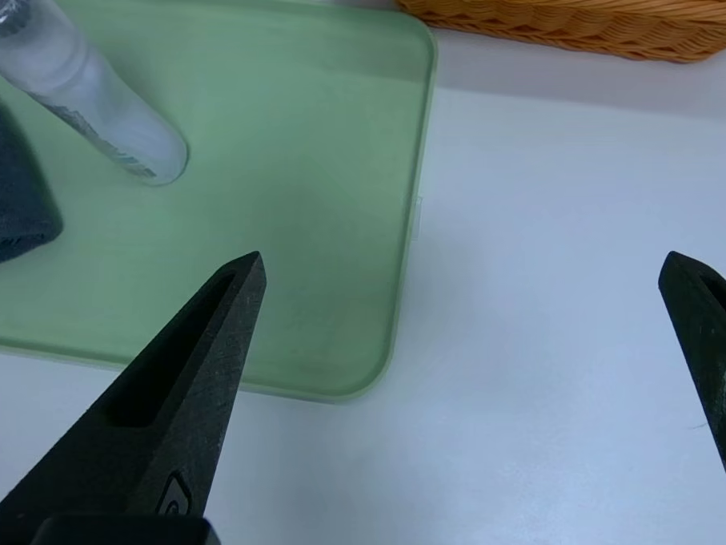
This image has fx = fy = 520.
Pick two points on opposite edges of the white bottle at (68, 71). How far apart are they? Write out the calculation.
Real size ≈ 3.7 cm
Opposite edges: (41, 102), (92, 45)
Size in pixels = sqrt((92 - 41)^2 + (102 - 45)^2) = 76 px
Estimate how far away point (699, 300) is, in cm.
10.2
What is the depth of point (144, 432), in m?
0.071
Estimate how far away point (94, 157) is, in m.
0.354
